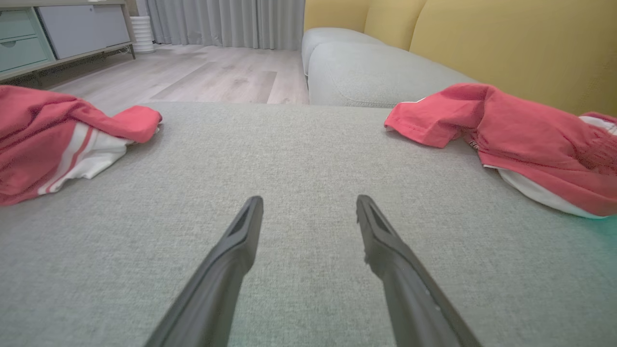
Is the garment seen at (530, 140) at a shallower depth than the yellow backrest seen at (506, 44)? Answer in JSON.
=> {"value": true}
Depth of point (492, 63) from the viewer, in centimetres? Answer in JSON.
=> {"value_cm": 80.3}
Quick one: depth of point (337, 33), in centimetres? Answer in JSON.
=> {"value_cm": 185.3}
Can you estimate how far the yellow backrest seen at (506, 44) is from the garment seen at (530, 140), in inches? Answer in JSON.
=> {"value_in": 32.5}
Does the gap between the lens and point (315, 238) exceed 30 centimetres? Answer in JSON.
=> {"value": false}
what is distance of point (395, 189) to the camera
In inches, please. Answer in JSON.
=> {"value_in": 8.4}
